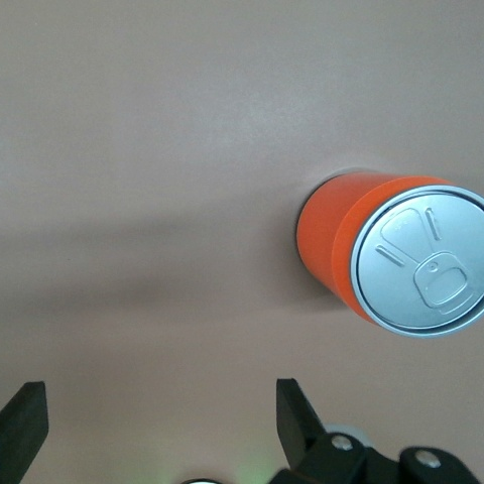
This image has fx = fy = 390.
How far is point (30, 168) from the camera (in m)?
0.601
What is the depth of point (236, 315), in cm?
64.3
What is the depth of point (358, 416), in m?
0.675
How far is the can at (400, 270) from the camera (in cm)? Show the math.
Actual size ≈ 17.1 cm
Endpoints: (396, 332), (407, 175)
Apparent size = √((407 - 396)² + (332 - 175)²) = 157 px
Distance = focal length · actual size / apparent size = 390 · 17.1 / 157 = 42.5 cm
